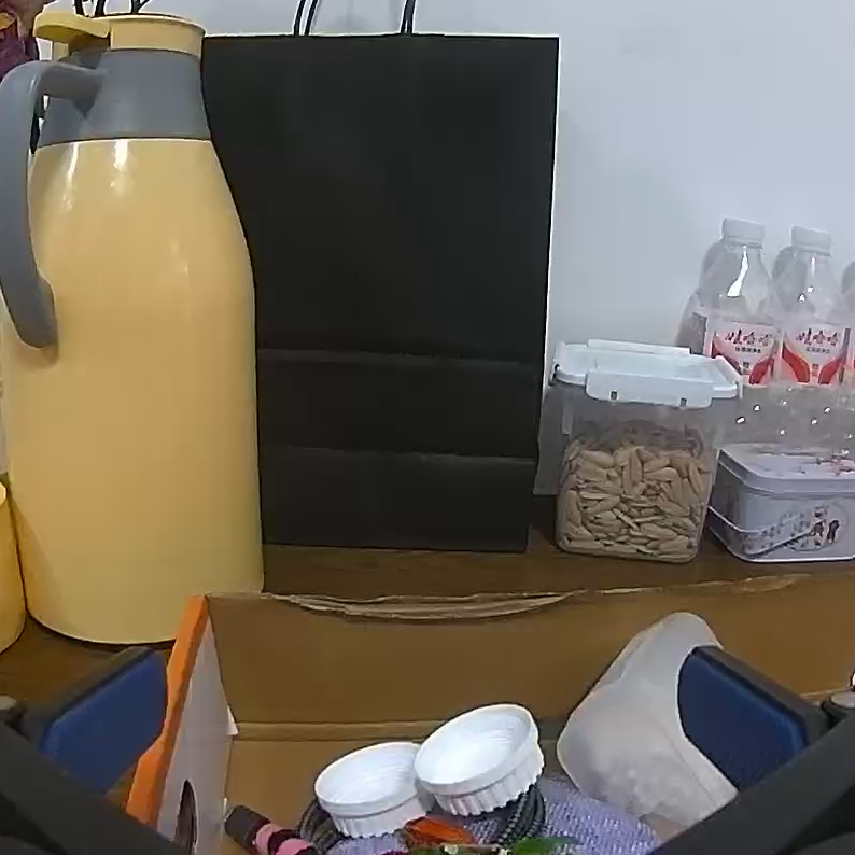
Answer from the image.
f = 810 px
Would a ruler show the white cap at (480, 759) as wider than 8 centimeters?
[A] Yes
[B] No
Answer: [B] No
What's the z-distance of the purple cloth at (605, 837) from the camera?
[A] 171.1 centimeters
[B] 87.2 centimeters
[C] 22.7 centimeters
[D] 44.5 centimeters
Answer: [C] 22.7 centimeters
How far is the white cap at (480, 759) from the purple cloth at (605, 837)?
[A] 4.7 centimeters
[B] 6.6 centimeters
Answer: [A] 4.7 centimeters
